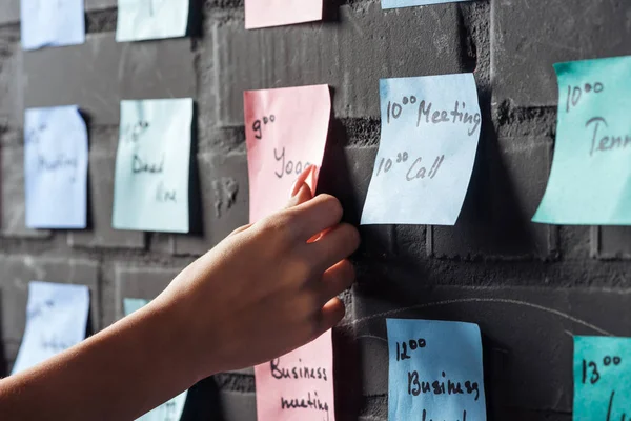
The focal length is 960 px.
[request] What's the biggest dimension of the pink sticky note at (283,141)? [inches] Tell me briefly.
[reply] Best guess, 3.0 inches.
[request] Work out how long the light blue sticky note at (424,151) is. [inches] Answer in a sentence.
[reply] I'd say 3.1 inches.
